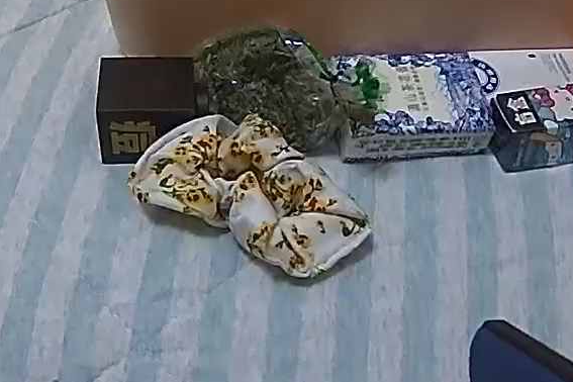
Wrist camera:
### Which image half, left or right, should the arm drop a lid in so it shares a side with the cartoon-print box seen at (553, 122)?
right

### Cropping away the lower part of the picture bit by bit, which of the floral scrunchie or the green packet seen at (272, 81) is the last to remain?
the green packet

